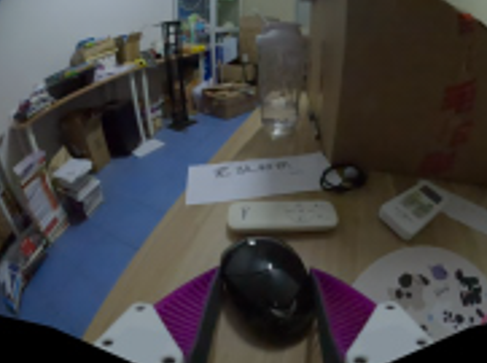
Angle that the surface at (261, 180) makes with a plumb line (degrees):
90 degrees
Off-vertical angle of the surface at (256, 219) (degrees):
89 degrees
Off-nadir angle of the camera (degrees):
55 degrees
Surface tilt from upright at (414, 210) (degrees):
88 degrees
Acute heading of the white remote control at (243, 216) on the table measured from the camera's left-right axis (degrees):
2 degrees
